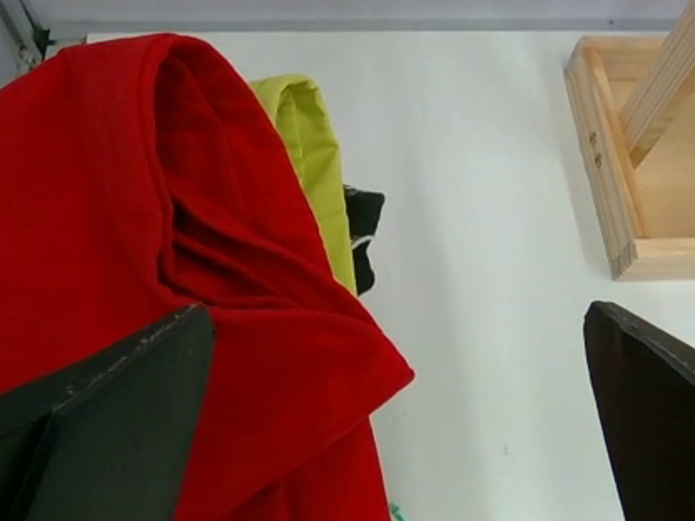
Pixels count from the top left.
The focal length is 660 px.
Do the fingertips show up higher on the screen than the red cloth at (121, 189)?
No.

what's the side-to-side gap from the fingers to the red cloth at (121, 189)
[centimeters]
10.2 cm to the left.

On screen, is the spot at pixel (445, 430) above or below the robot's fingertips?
Below.

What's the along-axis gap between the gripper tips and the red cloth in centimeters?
8.6 cm.

